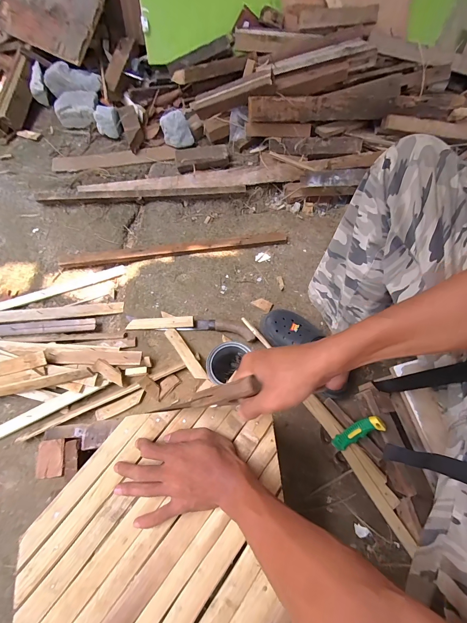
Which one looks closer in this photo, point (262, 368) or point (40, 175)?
point (262, 368)

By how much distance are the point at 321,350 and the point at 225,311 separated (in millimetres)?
537

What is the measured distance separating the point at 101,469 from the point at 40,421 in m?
0.416

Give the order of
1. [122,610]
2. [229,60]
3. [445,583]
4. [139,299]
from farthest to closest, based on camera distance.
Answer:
[229,60]
[139,299]
[122,610]
[445,583]

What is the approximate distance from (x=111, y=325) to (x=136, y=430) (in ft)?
1.584

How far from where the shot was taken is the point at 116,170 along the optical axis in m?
1.026

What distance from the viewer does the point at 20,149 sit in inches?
41.97

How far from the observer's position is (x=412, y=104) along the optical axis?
0.980 m

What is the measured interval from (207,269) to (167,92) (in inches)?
26.50

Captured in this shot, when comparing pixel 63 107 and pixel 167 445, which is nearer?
pixel 167 445

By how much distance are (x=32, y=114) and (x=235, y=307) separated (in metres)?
1.051

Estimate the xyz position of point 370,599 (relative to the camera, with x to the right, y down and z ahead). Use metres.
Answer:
(0.095, 0.200, 0.175)

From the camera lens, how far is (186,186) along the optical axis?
0.944 metres

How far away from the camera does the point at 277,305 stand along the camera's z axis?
80.7 centimetres

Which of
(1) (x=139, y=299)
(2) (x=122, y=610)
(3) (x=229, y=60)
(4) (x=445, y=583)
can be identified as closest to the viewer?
(4) (x=445, y=583)

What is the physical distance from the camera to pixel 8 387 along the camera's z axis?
693 millimetres

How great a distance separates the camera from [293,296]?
814mm

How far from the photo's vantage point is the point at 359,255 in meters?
0.504

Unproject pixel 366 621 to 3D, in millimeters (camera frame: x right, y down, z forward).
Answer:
(87, 202, 164)

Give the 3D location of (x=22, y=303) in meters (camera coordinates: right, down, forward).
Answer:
(-0.587, -0.013, 0.841)

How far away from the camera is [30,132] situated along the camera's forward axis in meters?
1.096

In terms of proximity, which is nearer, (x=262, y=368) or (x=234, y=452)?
(x=262, y=368)

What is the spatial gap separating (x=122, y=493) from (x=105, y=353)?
41.4 cm
